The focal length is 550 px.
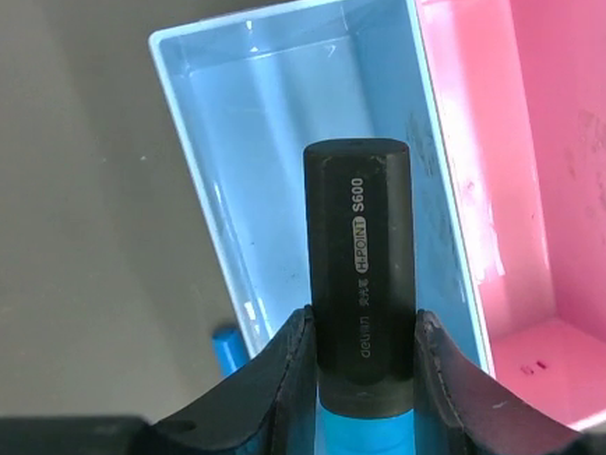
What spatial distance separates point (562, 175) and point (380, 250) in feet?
0.48

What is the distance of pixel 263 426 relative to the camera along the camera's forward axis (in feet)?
0.24

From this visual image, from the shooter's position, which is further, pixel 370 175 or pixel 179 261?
pixel 179 261

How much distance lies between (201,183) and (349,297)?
0.06 metres

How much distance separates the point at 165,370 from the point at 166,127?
10.0 cm

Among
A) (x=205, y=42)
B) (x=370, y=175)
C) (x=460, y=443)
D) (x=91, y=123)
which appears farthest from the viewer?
(x=91, y=123)

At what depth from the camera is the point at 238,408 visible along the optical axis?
0.271 ft

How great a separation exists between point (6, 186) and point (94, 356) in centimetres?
7.3

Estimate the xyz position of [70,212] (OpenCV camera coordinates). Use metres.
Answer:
(-0.088, -0.005, 0.218)

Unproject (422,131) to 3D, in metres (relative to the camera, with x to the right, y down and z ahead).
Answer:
(0.039, -0.031, 0.174)

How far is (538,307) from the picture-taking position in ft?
0.85

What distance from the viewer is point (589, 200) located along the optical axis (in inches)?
8.37

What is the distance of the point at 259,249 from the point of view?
0.23 m

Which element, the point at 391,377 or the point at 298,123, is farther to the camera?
the point at 298,123

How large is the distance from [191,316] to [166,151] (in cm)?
6.8

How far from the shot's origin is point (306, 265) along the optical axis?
0.23m

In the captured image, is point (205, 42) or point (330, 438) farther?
point (205, 42)

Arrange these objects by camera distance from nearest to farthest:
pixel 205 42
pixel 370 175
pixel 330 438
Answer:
1. pixel 370 175
2. pixel 330 438
3. pixel 205 42

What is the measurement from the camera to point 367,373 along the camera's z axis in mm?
129

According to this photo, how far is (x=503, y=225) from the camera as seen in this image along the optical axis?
0.25 metres

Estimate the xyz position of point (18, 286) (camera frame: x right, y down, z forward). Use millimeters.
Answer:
(-108, 23, 219)

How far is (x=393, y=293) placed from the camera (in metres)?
0.12

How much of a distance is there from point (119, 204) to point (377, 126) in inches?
4.22
